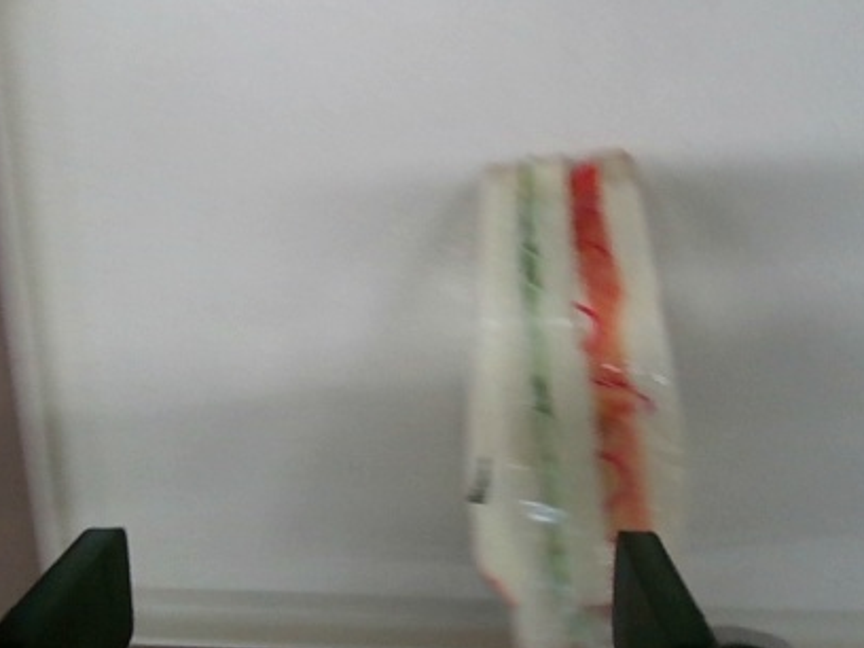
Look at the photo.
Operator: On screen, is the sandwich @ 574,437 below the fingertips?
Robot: no
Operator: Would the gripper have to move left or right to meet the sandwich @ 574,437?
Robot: right
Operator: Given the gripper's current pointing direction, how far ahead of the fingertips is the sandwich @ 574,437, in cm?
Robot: 4.8 centimeters
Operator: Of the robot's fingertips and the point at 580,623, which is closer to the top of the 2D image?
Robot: the robot's fingertips
